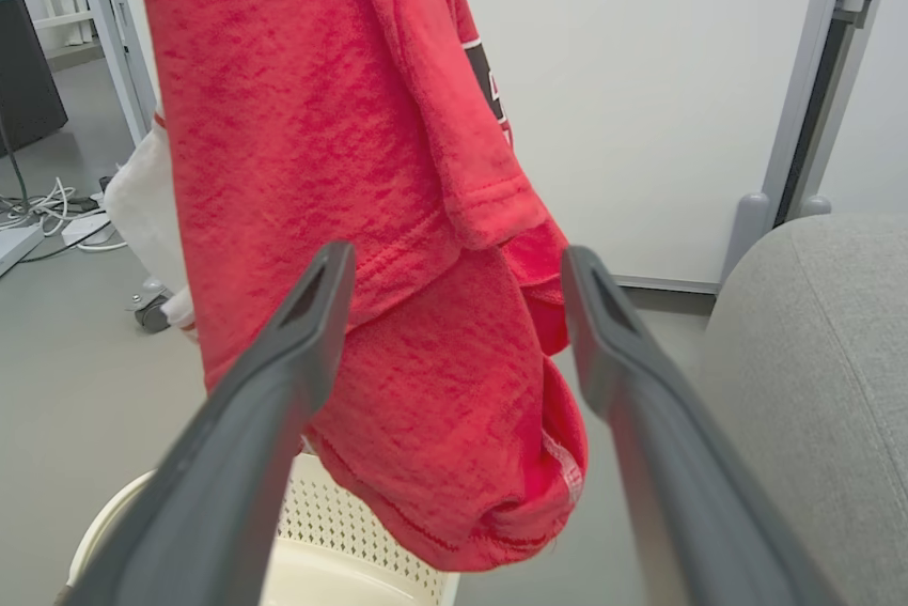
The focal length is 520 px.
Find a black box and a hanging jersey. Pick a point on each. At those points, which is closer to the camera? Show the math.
Black box: pixel (13, 80), depth ≈ 171.1 cm
Hanging jersey: pixel (316, 120), depth ≈ 14.7 cm
Comparison: 14.7 < 171.1
Answer: hanging jersey
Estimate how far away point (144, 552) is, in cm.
5.1
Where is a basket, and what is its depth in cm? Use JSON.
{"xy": [338, 535], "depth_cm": 52.7}
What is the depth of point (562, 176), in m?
0.79
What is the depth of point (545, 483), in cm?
19.1
